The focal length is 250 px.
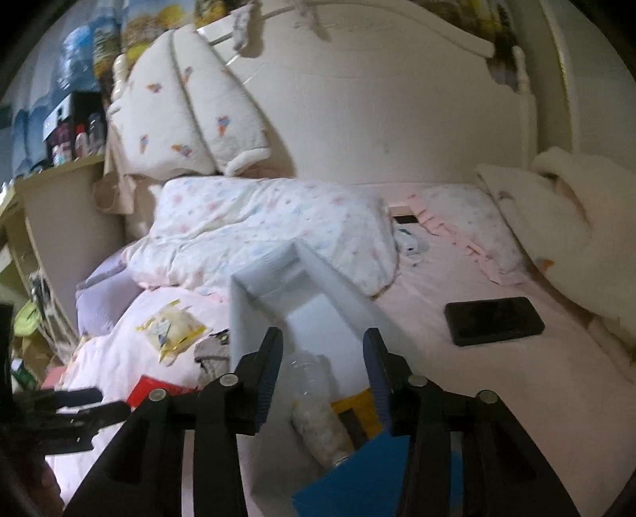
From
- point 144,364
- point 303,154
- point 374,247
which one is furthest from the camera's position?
point 303,154

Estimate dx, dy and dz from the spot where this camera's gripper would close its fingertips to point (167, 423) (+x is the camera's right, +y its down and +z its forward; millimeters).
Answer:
(-46, 8, -78)

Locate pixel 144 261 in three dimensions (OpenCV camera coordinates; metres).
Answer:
(-0.387, -0.020, 0.437)

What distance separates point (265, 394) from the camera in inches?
3.01

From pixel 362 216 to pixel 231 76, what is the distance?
19.86 inches

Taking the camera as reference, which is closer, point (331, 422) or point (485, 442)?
point (485, 442)

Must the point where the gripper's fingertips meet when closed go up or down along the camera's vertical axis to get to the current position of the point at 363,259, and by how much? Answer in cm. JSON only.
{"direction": "up", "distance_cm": 5.5}

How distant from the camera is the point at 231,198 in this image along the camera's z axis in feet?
1.724

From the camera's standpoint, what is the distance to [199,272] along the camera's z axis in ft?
1.361

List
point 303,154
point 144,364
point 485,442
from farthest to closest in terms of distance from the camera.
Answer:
point 303,154 > point 144,364 > point 485,442

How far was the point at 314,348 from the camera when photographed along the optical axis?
0.947 feet

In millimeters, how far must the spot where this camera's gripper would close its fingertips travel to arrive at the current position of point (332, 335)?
178

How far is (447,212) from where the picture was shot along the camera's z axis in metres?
0.463

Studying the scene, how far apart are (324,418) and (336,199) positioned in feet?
1.382

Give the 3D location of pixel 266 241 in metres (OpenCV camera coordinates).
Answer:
(-0.102, -0.056, 0.454)

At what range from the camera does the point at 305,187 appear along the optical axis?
531mm

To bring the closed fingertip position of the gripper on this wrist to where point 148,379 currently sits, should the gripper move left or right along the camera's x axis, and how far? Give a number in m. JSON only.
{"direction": "left", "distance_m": 0.238}

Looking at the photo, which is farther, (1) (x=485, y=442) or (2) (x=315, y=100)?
(2) (x=315, y=100)

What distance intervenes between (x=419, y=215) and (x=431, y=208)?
0.035 meters

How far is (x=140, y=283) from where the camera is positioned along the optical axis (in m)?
0.432

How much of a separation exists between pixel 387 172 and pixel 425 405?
64.7 cm

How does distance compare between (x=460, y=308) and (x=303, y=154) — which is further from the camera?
(x=303, y=154)

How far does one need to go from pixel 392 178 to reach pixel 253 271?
48.6cm

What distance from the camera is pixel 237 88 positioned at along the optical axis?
47.0cm

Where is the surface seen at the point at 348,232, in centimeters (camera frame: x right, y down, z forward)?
(5.1, -6.9, 44.4)

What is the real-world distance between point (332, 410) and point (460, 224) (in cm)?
42.6

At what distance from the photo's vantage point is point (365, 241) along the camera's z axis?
0.423m
